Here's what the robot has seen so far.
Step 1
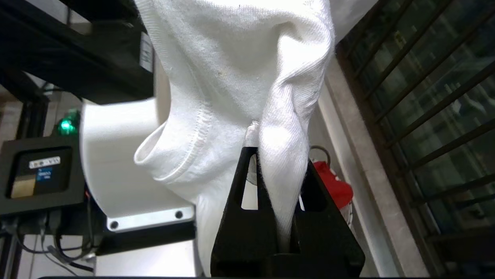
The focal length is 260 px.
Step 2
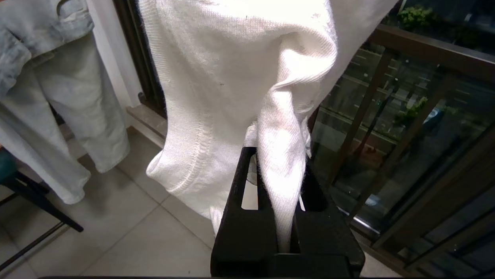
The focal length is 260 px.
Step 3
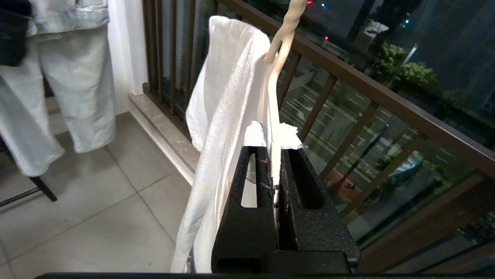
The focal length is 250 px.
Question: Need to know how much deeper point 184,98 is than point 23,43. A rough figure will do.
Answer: 44cm farther.

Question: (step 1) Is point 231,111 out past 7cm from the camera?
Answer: yes

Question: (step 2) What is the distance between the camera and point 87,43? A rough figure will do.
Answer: About 71cm from the camera.

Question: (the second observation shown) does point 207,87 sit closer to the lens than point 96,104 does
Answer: yes

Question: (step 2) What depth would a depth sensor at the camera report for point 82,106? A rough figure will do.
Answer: The camera is 77cm from point 82,106.

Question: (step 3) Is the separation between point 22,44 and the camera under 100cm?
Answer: yes

